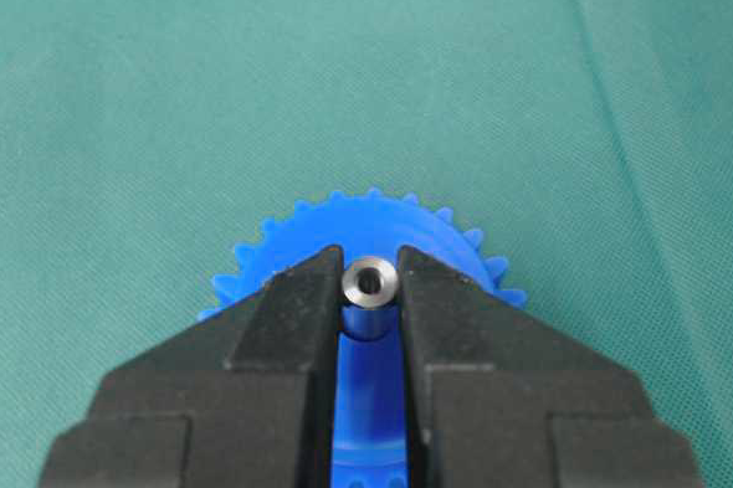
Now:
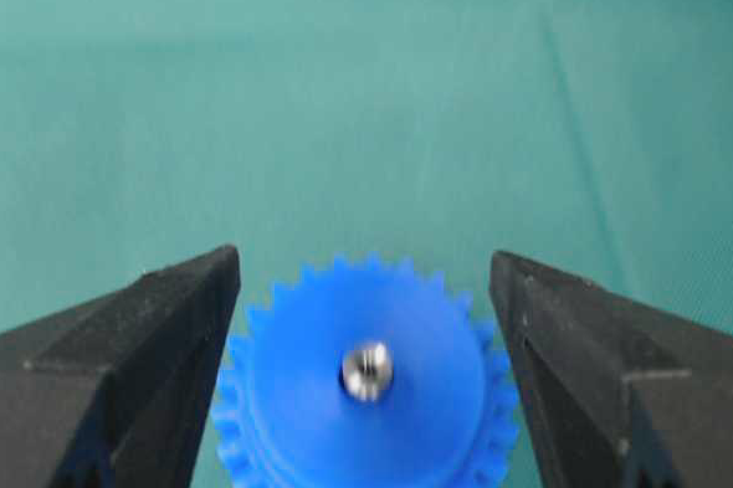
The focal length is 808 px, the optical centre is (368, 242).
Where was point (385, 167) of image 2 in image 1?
[387, 100]
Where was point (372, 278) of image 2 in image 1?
[372, 209]
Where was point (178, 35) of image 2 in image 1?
out of view
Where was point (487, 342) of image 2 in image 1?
[496, 280]
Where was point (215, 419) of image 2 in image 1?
hidden
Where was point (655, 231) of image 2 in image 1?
[674, 170]
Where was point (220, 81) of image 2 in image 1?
[210, 8]
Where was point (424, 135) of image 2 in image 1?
[428, 68]
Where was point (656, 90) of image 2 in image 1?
[676, 21]
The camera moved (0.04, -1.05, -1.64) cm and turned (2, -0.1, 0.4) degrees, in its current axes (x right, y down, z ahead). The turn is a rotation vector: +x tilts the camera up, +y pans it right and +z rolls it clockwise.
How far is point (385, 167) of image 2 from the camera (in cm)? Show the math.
Same point in image 1: (387, 100)
Lens distortion: small
Corrected for the turn = (387, 100) rotated by (-2, 0.1, -0.4) degrees = (387, 129)
Disparity in y = 129 - 167 = -38 px
Pixels from centre = 129 - 242 = -113 px
Depth = (focal length × move down - pixels from centre × move ahead) / disparity = (808 × (-1.05) - (-113) × (-1.64)) / (-38) = (-848.4 - 185.32) / (-38) = -1033.72 / (-38) = 27.2 cm
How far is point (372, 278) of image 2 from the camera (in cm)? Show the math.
Same point in image 1: (372, 209)
Lens distortion: small
Corrected for the turn = (372, 209) rotated by (-2, 0.1, -0.4) degrees = (373, 237)
Disparity in y = 237 - 278 = -41 px
Pixels from centre = 237 - 242 = -5 px
Depth = (focal length × move down - pixels from centre × move ahead) / disparity = (808 × (-1.05) - (-5) × (-1.64)) / (-41) = (-848.4 - 8.2) / (-41) = -856.6 / (-41) = 20.9 cm
